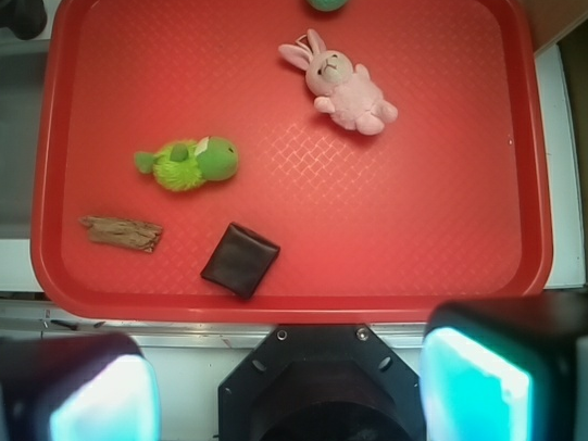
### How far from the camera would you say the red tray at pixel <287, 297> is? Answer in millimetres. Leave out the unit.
276

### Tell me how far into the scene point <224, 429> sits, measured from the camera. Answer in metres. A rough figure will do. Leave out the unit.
0.26

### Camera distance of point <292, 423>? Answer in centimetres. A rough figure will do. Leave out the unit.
20

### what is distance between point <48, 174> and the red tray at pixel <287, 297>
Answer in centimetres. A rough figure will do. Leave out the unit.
21

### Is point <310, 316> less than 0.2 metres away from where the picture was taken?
no

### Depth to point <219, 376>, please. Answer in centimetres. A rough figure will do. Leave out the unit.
27

